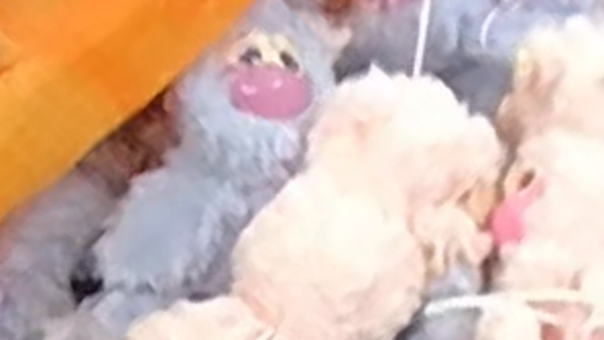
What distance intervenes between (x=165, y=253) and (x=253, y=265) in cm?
5.5

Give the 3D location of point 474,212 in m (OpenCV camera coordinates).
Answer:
(0.085, 0.021, 0.639)

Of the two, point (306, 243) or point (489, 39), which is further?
point (489, 39)

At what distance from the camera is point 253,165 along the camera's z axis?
65.2cm

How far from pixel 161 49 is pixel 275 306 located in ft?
0.452

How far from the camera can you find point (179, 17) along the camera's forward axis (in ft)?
2.030

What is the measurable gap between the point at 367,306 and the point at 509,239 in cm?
8.2

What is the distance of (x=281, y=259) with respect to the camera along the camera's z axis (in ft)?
2.000

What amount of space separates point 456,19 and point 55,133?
0.262 metres

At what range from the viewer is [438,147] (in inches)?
24.28

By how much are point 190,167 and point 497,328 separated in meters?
0.177

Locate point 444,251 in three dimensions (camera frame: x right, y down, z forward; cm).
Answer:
(6.9, 4.0, 62.5)

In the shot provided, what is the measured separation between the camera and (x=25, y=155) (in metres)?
0.569

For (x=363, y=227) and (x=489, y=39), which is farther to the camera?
(x=489, y=39)

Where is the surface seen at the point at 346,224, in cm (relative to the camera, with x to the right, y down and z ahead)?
(2.1, 2.6, 60.5)

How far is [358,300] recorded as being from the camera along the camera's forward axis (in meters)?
0.596

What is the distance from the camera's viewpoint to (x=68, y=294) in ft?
2.247

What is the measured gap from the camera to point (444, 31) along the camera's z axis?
733 millimetres

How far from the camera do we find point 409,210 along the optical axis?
61.5 centimetres

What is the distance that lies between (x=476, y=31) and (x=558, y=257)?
0.578 feet
